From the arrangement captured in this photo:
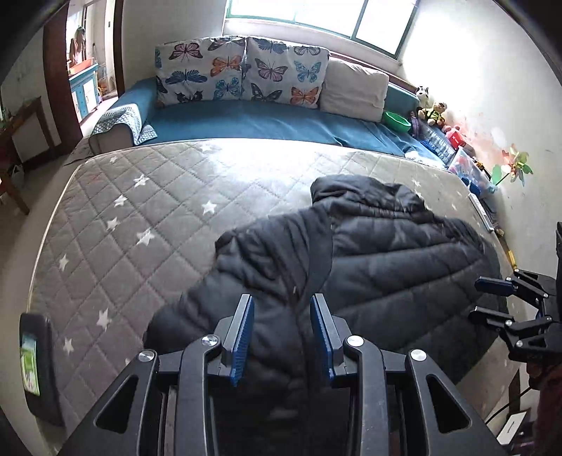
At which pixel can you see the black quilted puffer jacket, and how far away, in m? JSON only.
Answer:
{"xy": [368, 253], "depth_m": 0.250}

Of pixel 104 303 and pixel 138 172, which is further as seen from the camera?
pixel 138 172

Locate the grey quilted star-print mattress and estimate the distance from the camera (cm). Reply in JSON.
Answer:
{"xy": [133, 210], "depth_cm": 32.5}

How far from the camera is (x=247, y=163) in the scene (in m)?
0.443

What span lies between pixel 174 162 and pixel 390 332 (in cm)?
49.8

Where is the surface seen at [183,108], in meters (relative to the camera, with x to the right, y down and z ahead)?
(-0.730, -1.002, 1.245)

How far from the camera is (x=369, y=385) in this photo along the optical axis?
5.5 centimetres

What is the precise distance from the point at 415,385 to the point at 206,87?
1821mm

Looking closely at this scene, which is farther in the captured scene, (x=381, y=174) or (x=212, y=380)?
(x=381, y=174)

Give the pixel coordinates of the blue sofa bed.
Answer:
(246, 120)

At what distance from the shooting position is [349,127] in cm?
154.7

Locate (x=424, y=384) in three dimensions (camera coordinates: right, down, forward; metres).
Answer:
(0.049, 0.048, 0.050)

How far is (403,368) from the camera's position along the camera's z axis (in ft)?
0.210

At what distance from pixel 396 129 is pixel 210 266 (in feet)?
7.723

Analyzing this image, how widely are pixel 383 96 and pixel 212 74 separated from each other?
1.619m

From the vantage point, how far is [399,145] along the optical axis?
5.420 ft

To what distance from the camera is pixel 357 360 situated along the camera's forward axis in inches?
2.79

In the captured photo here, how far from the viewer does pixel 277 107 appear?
1.413 m

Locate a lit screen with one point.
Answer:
[34, 364]

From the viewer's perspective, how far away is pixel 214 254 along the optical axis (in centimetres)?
30.7

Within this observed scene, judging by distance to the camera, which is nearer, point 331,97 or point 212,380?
point 212,380
